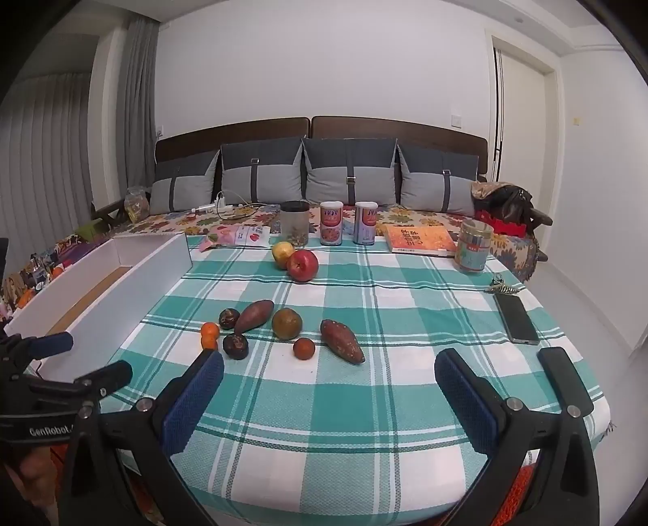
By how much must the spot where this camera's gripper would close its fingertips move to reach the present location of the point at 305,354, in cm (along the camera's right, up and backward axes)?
(-3.3, -7.2, -21.5)

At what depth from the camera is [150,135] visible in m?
1.414

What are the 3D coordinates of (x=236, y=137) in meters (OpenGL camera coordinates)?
(-0.635, 0.987, -1.459)

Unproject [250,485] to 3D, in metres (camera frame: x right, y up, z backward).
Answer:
(-0.081, -0.216, -0.184)

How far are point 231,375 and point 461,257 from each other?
583 millimetres

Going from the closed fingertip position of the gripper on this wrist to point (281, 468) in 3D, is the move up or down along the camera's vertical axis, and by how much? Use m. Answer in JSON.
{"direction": "down", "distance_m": 0.166}

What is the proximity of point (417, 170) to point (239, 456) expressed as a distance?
5.244 ft

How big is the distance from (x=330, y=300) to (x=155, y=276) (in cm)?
38.3

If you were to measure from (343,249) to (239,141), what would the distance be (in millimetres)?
1335

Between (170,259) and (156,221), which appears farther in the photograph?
(156,221)

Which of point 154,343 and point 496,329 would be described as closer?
point 154,343

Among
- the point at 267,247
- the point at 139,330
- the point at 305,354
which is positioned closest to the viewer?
the point at 305,354

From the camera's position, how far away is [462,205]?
1.368 metres

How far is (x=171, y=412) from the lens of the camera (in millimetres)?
61

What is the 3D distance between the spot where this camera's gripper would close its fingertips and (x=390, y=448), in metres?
0.196

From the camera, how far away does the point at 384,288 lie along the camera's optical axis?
0.521 m

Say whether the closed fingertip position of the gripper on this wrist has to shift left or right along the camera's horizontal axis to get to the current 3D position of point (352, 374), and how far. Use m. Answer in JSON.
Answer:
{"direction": "right", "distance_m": 0.034}

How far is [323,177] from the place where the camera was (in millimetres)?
1405

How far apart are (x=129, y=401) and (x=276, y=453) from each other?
0.763 feet

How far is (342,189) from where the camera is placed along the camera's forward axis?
1.413m

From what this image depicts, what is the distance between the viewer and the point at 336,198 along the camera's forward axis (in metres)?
1.433

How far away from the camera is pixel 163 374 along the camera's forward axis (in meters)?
0.301

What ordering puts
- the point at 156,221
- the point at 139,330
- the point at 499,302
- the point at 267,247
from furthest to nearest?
1. the point at 156,221
2. the point at 267,247
3. the point at 499,302
4. the point at 139,330

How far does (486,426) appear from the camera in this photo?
0.194 feet

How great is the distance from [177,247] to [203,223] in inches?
29.56

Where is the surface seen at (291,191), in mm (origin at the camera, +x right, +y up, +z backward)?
(-219, 530, -1447)

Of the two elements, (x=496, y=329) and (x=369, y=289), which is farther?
(x=369, y=289)
